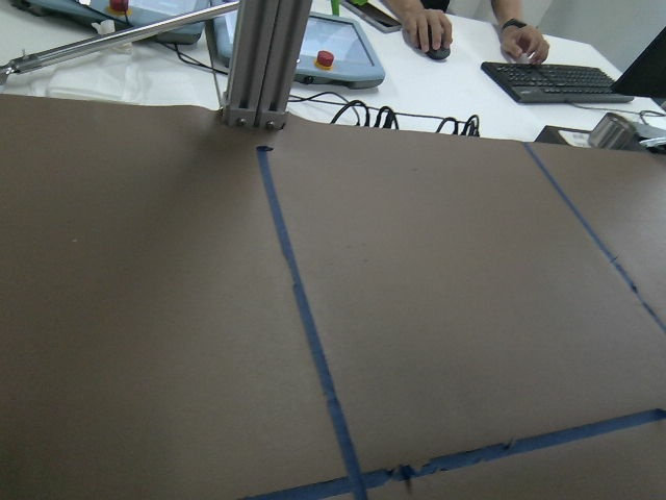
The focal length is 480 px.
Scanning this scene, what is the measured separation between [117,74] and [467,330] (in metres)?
0.57

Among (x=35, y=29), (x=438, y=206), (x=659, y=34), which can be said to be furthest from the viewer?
(x=659, y=34)

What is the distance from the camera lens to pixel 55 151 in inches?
16.89

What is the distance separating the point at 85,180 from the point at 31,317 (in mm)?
140

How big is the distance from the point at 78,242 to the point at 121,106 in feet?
0.60

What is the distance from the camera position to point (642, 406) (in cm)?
43.6

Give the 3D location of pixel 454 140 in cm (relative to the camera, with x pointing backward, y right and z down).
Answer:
(-64.7, 16.1, -15.1)

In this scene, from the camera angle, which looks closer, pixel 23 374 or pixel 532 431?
pixel 23 374

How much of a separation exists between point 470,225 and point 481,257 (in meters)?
0.05

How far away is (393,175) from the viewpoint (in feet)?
1.82

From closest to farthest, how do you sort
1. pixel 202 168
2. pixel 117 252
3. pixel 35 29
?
pixel 117 252
pixel 202 168
pixel 35 29

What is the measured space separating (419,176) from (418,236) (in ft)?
0.34

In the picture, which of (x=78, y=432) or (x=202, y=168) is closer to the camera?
(x=78, y=432)

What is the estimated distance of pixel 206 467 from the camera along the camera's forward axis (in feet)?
0.98

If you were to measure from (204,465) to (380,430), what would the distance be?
123mm

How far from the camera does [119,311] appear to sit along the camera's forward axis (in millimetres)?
348

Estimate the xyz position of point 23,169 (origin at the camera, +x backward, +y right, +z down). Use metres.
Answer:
(-0.407, -0.261, -0.070)

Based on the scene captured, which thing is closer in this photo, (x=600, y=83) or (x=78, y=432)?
(x=78, y=432)

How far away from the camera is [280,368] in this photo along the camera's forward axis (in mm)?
357

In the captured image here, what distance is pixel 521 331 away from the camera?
45.2cm

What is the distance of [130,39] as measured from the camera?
2.272ft

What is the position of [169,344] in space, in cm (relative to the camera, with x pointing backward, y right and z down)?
(-34.4, -11.7, 6.5)

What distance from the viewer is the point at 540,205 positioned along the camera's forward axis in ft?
1.98
